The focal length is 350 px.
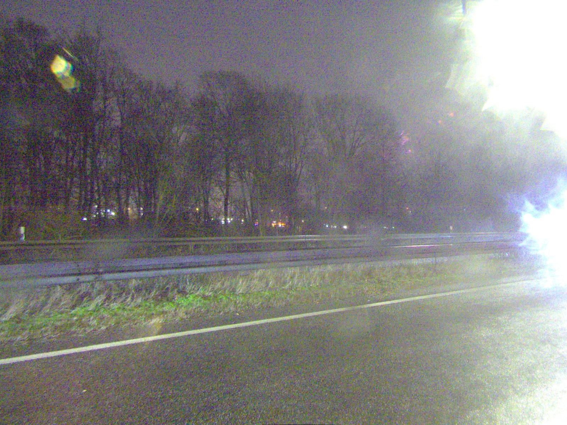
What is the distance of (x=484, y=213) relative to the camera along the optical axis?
117ft

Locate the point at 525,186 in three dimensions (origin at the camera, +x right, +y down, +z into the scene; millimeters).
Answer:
(23365, -2386, 32420)

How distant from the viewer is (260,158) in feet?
84.6

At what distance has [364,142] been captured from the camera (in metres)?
22.5

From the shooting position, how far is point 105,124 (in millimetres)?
36744

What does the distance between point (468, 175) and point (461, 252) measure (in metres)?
48.8

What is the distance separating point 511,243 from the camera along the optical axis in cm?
1052

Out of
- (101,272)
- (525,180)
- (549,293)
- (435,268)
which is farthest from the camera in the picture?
(525,180)

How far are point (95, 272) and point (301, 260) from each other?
3.52 meters

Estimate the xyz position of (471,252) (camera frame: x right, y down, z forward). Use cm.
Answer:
(567, 117, 1023)

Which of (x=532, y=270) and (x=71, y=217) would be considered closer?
(x=532, y=270)

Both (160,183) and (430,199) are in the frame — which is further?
(430,199)

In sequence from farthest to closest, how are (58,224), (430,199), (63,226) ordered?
1. (430,199)
2. (63,226)
3. (58,224)

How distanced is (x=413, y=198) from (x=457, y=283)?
6487 centimetres

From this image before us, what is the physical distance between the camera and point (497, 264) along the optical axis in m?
9.74

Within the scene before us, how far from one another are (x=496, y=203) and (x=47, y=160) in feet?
132

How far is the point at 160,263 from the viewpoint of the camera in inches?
224

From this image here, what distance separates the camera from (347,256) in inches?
292

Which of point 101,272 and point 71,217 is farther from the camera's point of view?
point 71,217

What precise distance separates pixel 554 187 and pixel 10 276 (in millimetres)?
17983

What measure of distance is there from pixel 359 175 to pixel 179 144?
37.2 feet

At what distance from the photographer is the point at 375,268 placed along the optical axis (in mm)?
8128

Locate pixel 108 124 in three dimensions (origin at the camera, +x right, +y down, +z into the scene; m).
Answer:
(-18.56, -8.97, 38.24)
